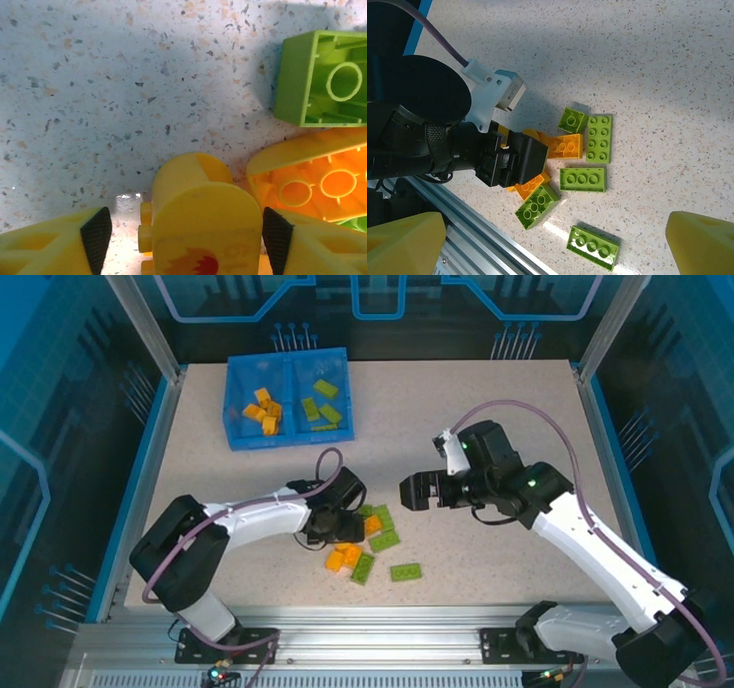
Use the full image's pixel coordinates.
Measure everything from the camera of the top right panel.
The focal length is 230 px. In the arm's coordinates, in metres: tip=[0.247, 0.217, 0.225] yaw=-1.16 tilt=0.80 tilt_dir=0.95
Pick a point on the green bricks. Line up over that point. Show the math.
Green bricks: pixel (583, 178)
Spot straight below the gripper: (635, 197)
Offset right in the picture ≈ -0.066 m
Offset up in the picture ≈ 0.024 m
Picture right, in the arm's axes = (cos(yaw), sin(yaw)) = (cos(-1.16), sin(-1.16)) = (0.399, -0.917)
Picture up, in the arm's axes = (-sin(yaw), cos(yaw)) = (0.917, 0.399)
Move = offset right × picture right + offset up × picture up = -0.066 × (0.399, -0.917) + 0.024 × (0.917, 0.399) = (-0.004, 0.070) m
Goal = tip + move = (0.247, 0.217) + (-0.004, 0.070) = (0.243, 0.287) m
Length of the move = √((-0.004)² + 0.070²) = 0.070 m
Lined up already (within 0.02 m)? 0.070 ≥ 0.02, so no
